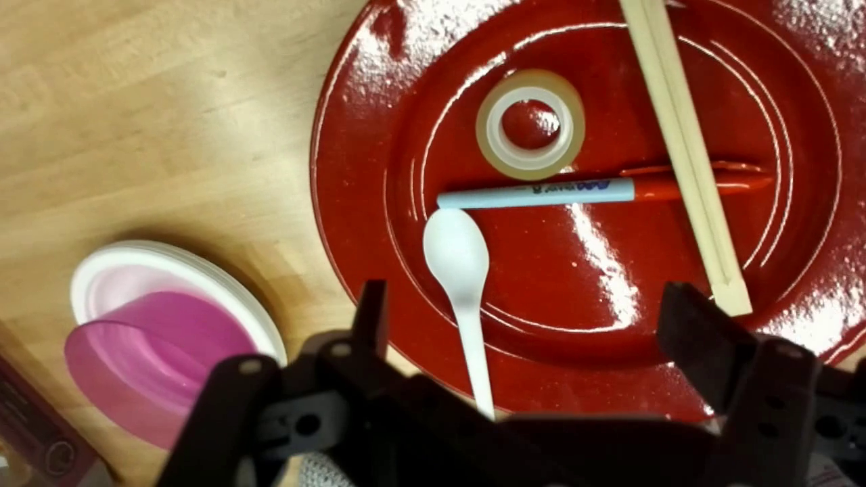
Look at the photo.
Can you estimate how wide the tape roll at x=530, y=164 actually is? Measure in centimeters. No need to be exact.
about 5 centimeters
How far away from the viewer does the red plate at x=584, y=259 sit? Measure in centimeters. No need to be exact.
about 25 centimeters
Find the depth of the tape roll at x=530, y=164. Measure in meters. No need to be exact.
about 0.22 meters
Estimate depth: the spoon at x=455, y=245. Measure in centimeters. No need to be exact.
about 26 centimeters
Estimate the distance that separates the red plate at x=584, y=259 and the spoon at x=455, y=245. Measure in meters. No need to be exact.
about 0.07 meters
